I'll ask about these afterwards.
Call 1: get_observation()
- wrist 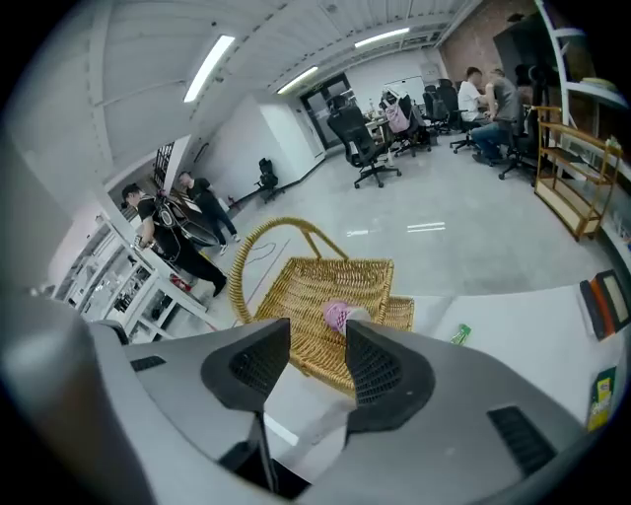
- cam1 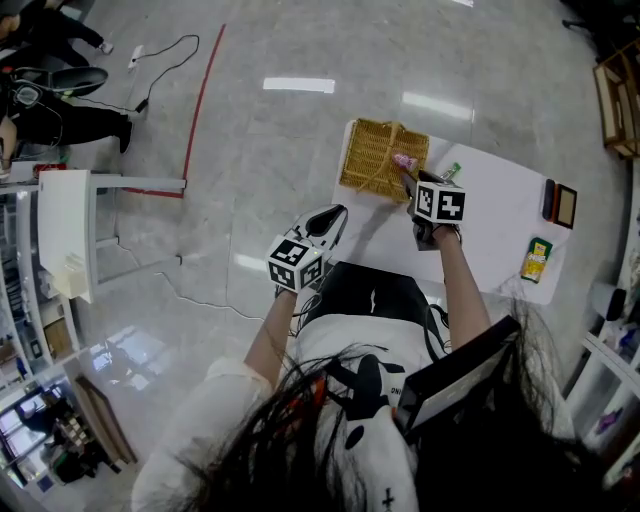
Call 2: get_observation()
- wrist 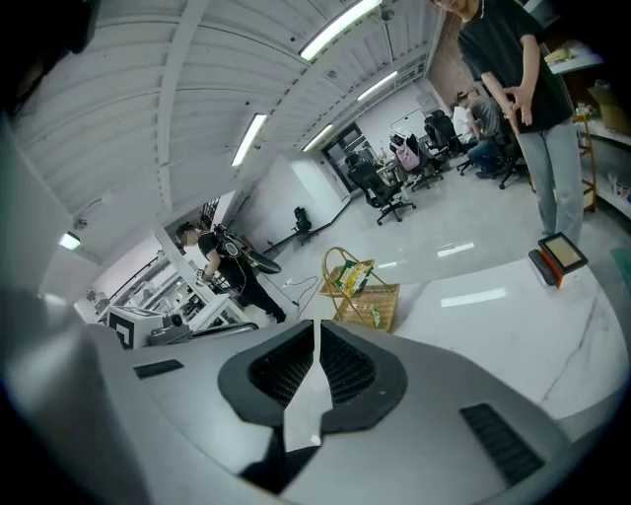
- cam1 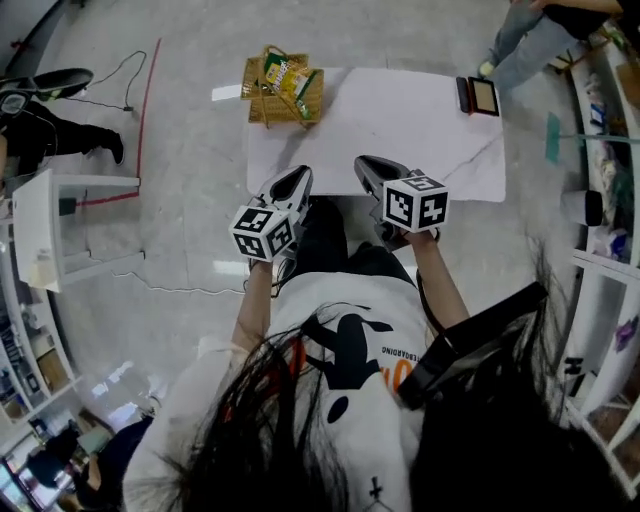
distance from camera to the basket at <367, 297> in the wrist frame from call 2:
63.3 cm
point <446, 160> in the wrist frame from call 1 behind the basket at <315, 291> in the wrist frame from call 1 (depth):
129.6 cm
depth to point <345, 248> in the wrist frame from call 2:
249.5 cm
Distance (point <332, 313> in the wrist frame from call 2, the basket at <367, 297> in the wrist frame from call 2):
85.5 cm
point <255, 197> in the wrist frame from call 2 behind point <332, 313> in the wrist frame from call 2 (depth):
380.7 cm
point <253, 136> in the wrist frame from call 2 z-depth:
201.4 cm
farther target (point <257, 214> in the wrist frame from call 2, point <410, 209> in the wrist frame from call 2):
point <257, 214> in the wrist frame from call 2
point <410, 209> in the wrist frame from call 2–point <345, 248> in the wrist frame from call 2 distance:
122.8 cm
